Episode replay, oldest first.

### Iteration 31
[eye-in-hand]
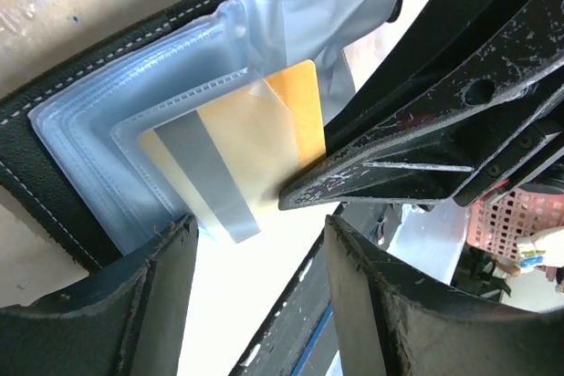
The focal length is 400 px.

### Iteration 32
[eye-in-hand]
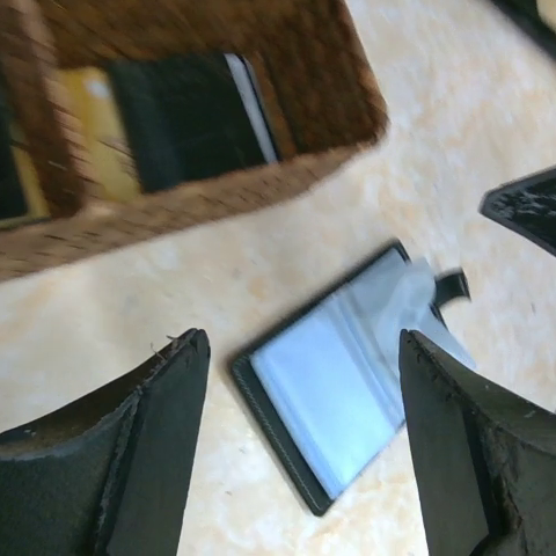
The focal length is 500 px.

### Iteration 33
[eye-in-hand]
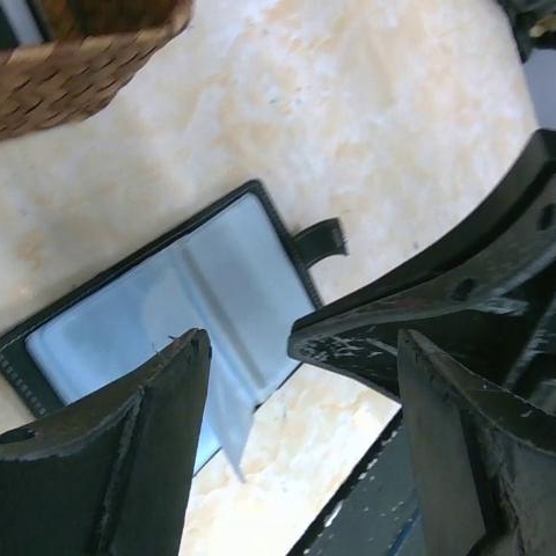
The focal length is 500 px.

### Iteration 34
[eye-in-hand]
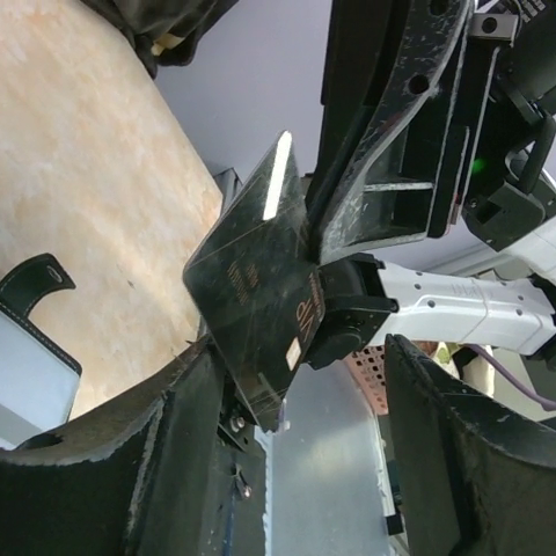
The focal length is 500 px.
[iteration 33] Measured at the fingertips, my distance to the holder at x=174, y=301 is 4 inches.
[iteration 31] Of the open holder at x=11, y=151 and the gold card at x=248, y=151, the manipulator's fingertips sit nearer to the gold card.
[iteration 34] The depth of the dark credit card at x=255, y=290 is 5 inches.
